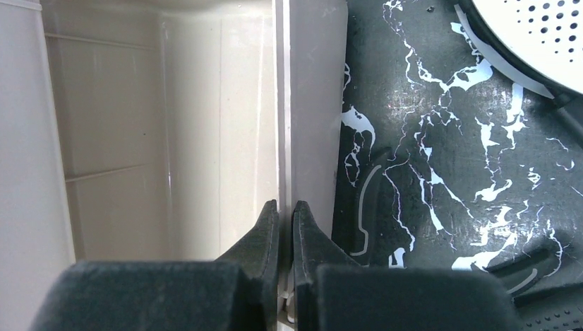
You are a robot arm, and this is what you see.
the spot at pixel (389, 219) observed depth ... 24 centimetres
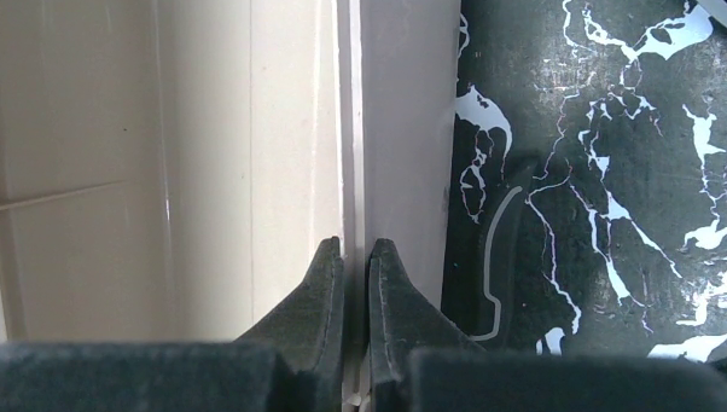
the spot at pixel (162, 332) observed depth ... 29 centimetres
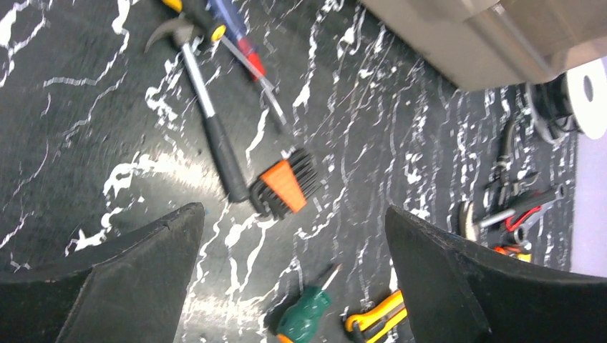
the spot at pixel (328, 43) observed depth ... 36 centimetres
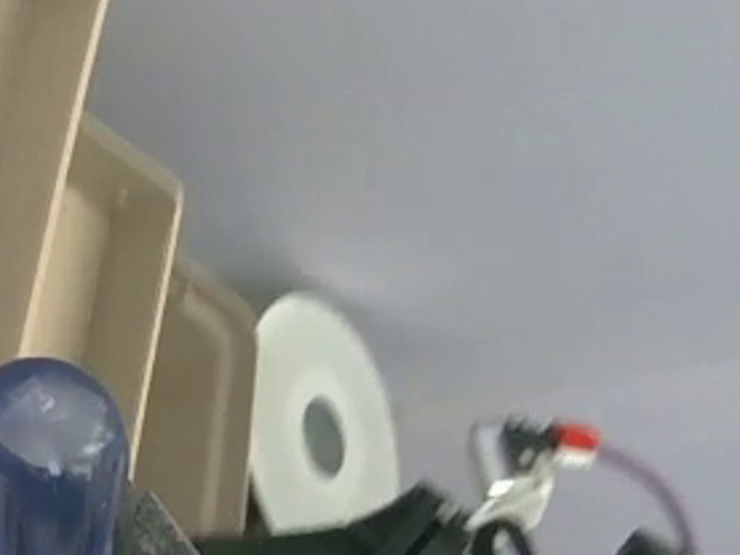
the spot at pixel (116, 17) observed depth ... 54 centimetres
